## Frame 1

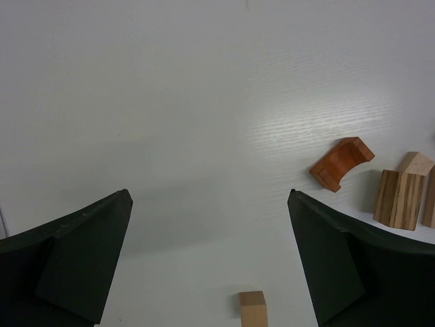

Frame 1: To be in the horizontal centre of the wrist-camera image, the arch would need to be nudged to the left.
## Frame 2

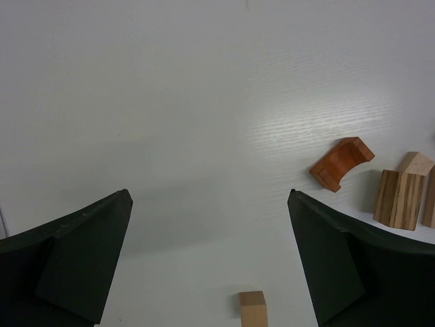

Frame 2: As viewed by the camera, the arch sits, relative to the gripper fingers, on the right.
